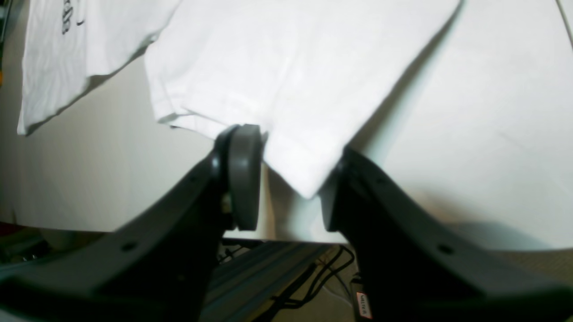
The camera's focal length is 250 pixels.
With the point at <530, 19> set to zero depth, the T-shirt sleeve at pixel <286, 67> sits at 1.8 in.
From where the picture was taken, the point at <559, 126> is about 3.2 in away.
From the point at <124, 78> to the T-shirt sleeve at pixel <286, 67> it is 7.1 in.
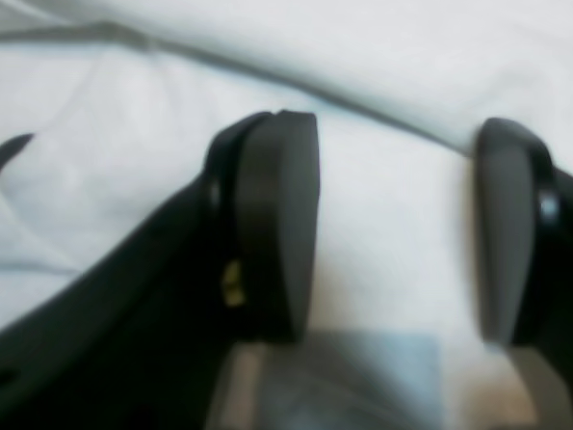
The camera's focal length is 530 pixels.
From where the picture was taken, the point at <156, 255> is about 3.2 in away.
From the point at <124, 64> to the point at <55, 341> it is 2.9 in.
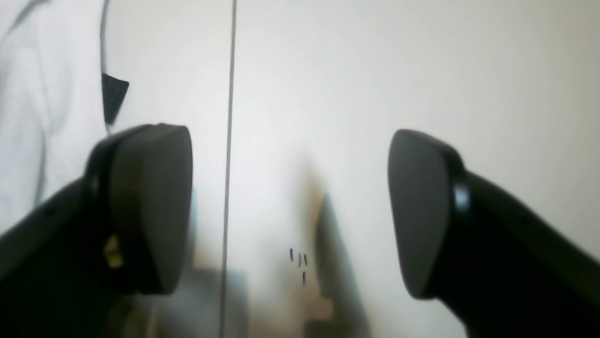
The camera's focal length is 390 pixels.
From where the picture was taken, the small dark neck tag at pixel <113, 98> is about 6.4 in away.
From the point at <293, 195> to the small dark neck tag at pixel <113, 98> it is 3.5 in.
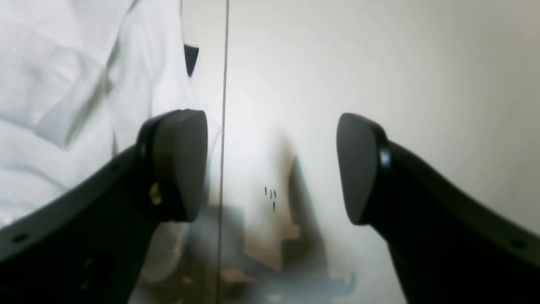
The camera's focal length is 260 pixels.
From where the picture was taken, the T-shirt at pixel <37, 75> is about 5.8 in away.
From the point at <320, 51> to the T-shirt at pixel <37, 75> it is 7.0 in.
